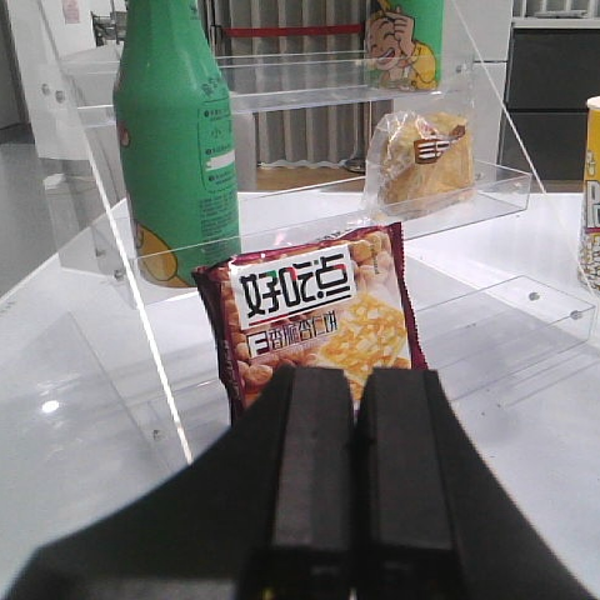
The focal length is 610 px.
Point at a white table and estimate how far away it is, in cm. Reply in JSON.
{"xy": [558, 450], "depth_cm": 39.2}
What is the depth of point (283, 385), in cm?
10.8
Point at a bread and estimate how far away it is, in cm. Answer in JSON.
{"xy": [424, 155], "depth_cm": 45.5}
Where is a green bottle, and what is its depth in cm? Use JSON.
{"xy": [171, 138], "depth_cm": 34.3}
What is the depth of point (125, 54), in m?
0.34
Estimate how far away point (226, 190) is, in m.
0.37
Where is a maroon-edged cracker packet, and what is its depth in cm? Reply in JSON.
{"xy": [318, 315], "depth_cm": 37.0}
